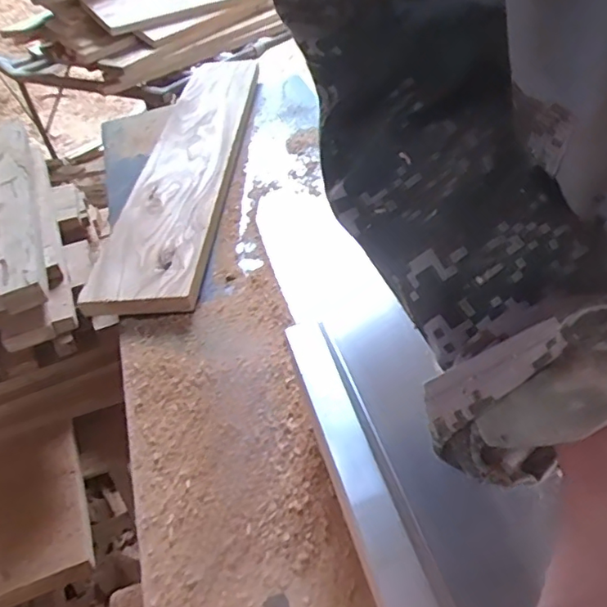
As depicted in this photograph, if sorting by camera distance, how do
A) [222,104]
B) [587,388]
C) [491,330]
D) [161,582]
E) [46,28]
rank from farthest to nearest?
[46,28] > [222,104] > [161,582] > [491,330] > [587,388]

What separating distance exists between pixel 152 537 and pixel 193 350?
170 millimetres

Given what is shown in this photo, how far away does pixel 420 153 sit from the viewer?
0.895ft

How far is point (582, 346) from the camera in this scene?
0.740 feet

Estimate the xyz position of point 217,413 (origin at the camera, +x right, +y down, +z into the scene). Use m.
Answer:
(-0.072, 0.091, 0.462)

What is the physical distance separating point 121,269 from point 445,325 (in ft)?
1.32

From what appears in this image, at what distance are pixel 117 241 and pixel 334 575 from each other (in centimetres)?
40.0

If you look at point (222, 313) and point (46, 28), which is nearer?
point (222, 313)

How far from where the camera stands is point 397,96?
0.888 feet

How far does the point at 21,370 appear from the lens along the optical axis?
75.8 centimetres

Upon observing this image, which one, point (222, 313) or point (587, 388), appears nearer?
point (587, 388)

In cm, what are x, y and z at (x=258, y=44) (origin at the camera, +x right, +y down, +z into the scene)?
(-10.9, -63.3, 135.8)

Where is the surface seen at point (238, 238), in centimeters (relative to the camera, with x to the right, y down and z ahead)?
(-7.3, -7.3, 62.2)

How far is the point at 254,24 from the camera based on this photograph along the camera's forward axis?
1365 mm

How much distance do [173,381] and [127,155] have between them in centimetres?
41.4

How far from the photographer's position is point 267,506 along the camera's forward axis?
400mm

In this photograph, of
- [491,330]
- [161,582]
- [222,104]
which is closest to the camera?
[491,330]

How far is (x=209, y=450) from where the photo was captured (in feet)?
1.45

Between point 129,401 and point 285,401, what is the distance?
137 millimetres

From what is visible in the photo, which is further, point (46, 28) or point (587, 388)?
point (46, 28)

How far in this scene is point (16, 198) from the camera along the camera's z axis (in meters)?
0.78

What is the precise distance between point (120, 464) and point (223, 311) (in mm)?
372

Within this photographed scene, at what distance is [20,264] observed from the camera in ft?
2.14
